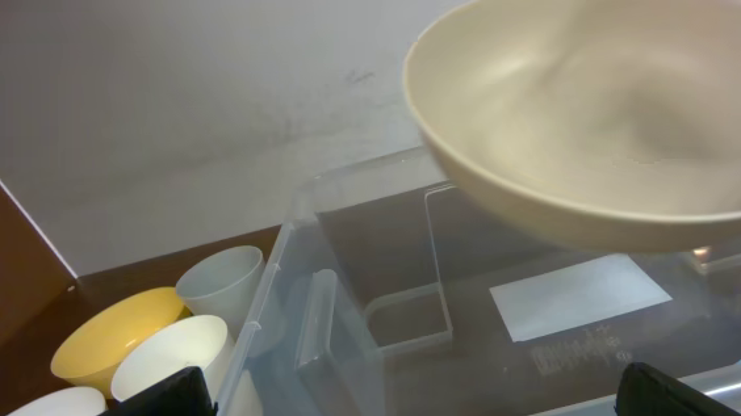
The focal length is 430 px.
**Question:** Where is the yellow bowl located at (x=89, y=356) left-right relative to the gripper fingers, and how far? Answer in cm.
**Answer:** Best guess: 31.3 cm left.

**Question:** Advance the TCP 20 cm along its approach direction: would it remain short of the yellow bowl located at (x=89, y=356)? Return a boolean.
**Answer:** True

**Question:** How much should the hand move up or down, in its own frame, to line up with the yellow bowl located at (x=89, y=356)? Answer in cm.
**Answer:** Move the gripper 20.6 cm down.

